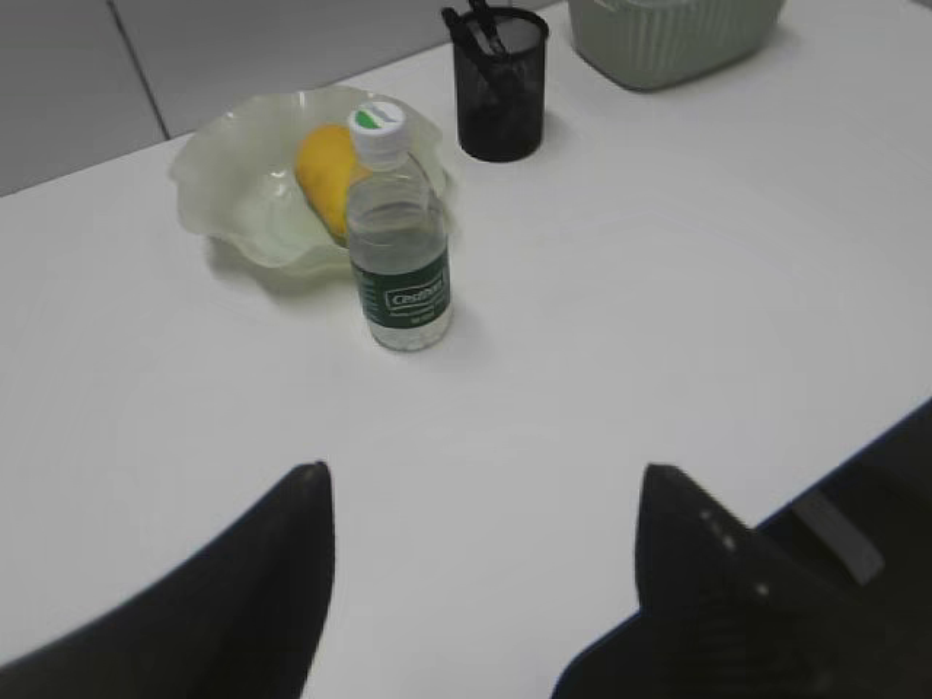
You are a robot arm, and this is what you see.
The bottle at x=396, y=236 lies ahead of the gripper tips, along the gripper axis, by 31.4 centimeters.
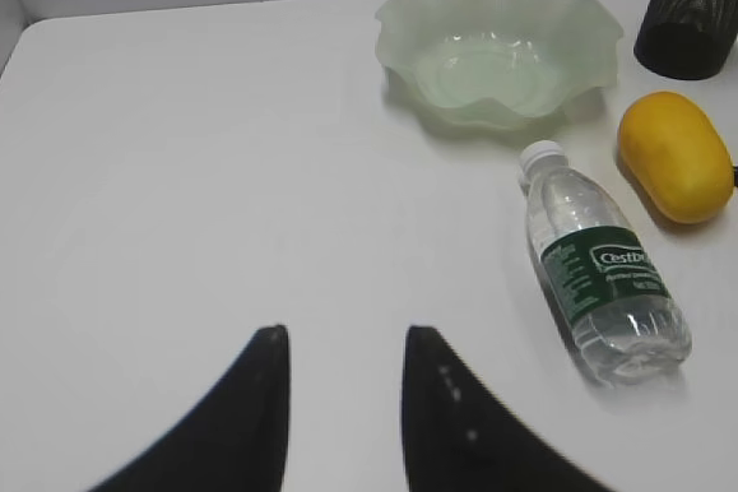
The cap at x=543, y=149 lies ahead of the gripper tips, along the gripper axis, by 34.7 centimeters.
